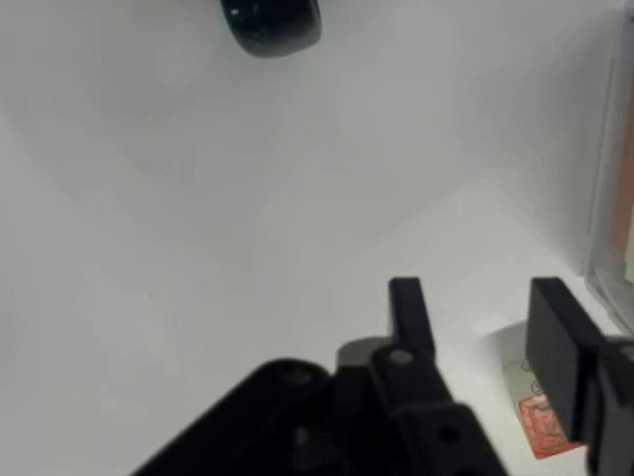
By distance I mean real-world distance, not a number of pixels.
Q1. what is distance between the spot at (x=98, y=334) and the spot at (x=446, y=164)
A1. 6.7 inches

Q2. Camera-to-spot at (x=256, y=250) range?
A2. 12.0 inches

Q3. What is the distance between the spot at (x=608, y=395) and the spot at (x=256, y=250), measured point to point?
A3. 8.0 inches

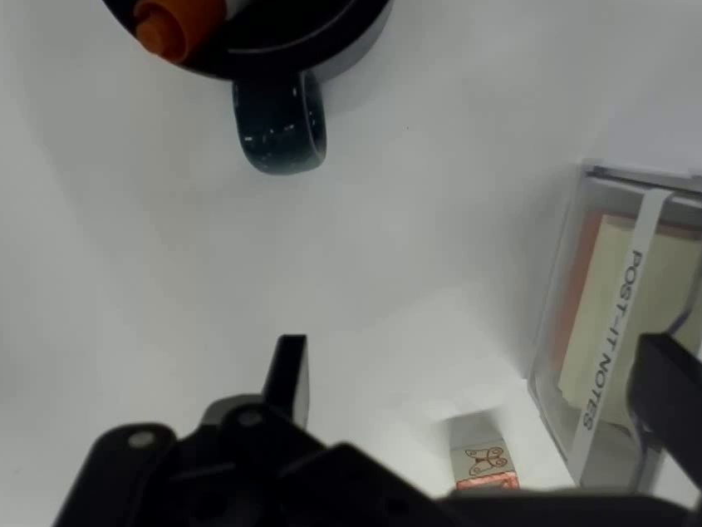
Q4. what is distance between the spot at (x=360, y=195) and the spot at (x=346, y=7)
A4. 4.6 inches

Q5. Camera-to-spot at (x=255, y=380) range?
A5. 12.6 inches

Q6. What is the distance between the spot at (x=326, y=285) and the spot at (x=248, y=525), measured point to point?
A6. 7.7 inches

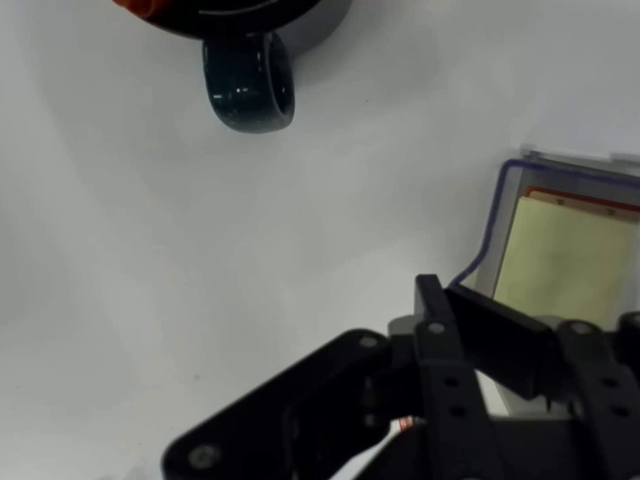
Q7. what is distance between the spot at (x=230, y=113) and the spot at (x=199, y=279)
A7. 5.2 inches

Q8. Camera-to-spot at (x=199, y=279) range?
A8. 11.8 inches

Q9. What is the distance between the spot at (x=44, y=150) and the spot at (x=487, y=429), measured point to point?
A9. 11.3 inches

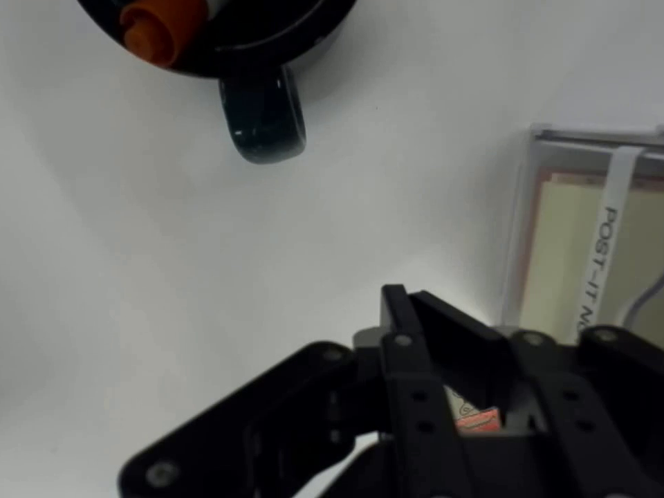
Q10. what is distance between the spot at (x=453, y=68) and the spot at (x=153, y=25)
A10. 6.2 inches

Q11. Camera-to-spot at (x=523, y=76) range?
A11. 10.1 inches

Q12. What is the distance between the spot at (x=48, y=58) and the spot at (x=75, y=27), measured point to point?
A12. 0.8 inches

